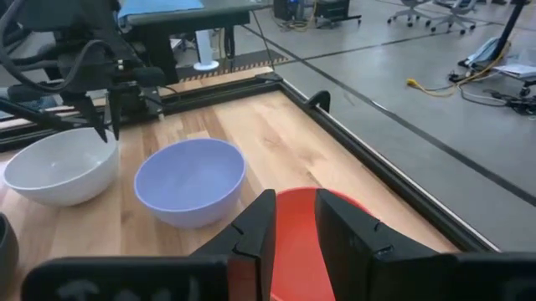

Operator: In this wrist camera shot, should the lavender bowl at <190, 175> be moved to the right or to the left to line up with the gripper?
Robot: Right
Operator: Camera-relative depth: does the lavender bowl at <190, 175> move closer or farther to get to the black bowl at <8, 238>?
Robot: Closer
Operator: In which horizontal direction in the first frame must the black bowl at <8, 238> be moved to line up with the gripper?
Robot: Right
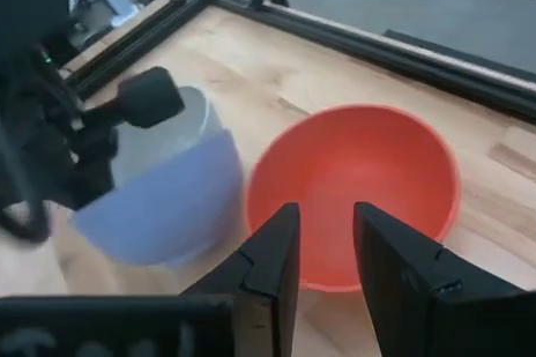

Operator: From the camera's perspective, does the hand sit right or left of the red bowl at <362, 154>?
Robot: Left
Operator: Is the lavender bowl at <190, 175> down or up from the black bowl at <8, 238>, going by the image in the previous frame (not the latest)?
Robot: Up
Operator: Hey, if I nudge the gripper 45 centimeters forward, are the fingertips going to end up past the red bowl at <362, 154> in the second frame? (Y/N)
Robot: Y
